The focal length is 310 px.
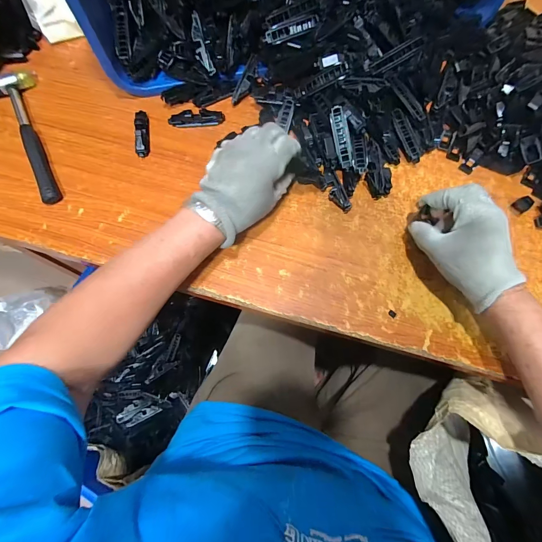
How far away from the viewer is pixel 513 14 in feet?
1.699

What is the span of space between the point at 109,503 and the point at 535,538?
0.676 metres

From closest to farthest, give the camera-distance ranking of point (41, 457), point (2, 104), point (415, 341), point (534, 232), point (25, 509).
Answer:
point (25, 509) → point (41, 457) → point (415, 341) → point (534, 232) → point (2, 104)

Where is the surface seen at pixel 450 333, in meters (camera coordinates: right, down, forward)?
(0.212, 0.074, 0.366)

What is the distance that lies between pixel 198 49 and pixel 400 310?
0.455 m

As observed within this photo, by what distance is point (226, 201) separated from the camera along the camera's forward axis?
331 millimetres

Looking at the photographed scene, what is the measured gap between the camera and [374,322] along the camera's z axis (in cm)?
37.1

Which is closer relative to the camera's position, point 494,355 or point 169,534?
point 169,534

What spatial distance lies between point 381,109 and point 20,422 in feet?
1.654

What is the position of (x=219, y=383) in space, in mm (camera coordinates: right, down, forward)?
(-74, 162, 446)

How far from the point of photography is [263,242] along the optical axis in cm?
40.6

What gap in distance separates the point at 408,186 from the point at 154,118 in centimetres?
39.1

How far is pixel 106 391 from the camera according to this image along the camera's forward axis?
0.725 m

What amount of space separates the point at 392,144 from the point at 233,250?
0.872 ft

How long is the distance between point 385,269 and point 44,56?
641 millimetres

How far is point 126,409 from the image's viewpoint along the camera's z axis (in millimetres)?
691

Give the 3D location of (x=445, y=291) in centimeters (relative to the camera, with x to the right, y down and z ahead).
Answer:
(21.5, 2.6, 38.1)

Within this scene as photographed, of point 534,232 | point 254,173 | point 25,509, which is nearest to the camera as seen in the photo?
point 25,509

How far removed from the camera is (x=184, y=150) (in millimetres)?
454

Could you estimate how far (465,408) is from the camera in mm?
338

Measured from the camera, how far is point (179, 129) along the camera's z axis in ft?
1.526

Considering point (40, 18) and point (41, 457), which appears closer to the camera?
point (41, 457)

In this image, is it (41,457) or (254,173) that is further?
(254,173)
